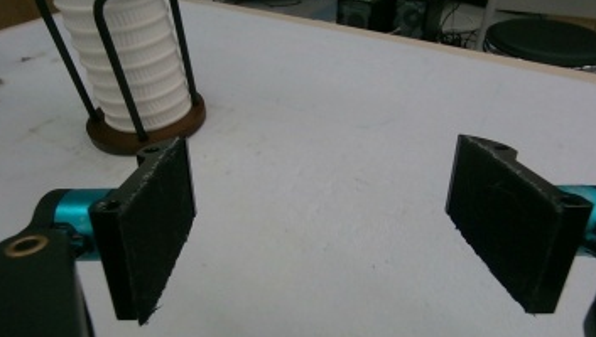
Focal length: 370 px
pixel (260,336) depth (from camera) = 18.6 cm
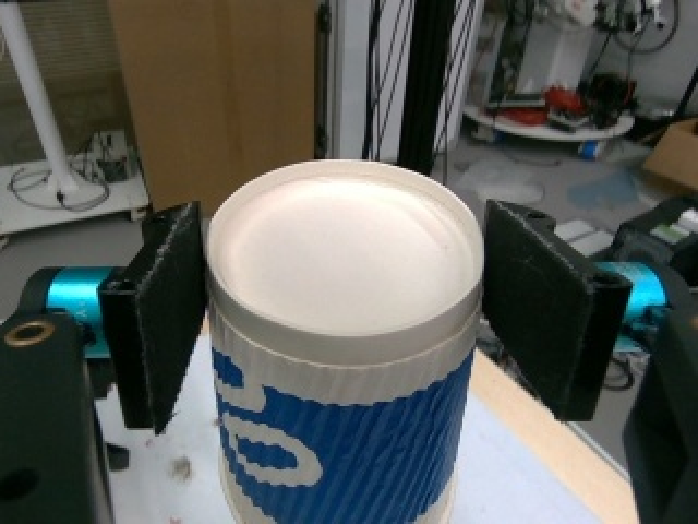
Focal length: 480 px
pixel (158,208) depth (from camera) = 202.6 cm
